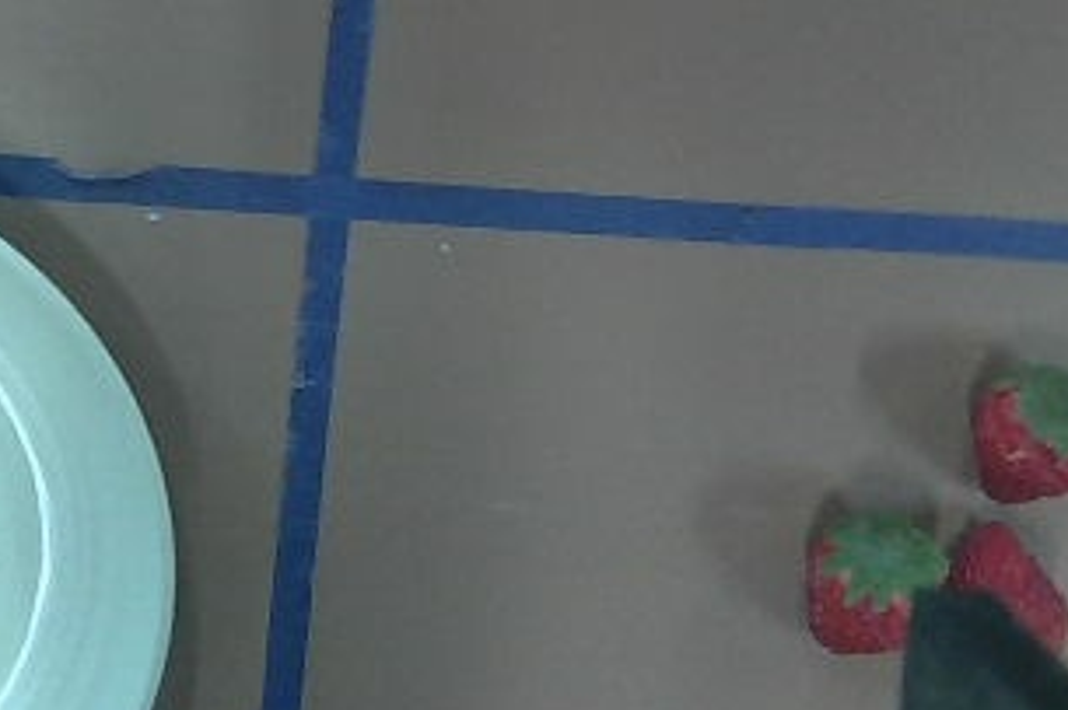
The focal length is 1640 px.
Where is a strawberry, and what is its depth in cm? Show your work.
Position in the image: (873, 561)
Opposite edges: (877, 512), (877, 652)
Size in the image = 652 − 512 = 140 px
True size ≈ 3.3 cm
Distance from the camera = focal length × true size ÷ size in the image = 1640 × 3.3 ÷ 140 = 38.7 cm
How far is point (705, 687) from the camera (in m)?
0.41
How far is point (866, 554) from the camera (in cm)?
38.4
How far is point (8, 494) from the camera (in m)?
0.38
